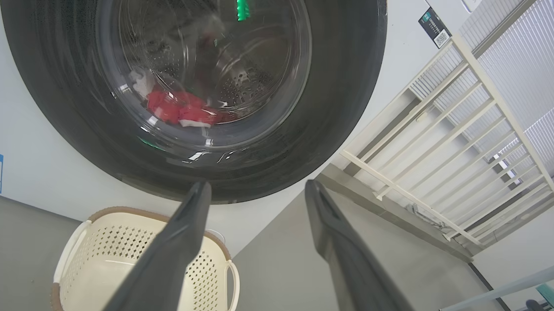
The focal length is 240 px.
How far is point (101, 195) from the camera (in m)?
0.477
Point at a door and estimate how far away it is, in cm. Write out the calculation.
Location: (64, 75)
Edge pixels: (28, 90), (373, 90)
Size in pixels = 373 − 28 = 345 px
Actual size ≈ 48.5 cm
Depth = focal length × actual size / size in pixels = 240 × 48.5 / 345 = 33.7 cm
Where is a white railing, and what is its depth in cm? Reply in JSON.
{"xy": [474, 116], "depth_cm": 144.7}
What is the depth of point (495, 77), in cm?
134.4
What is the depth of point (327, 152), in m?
0.401
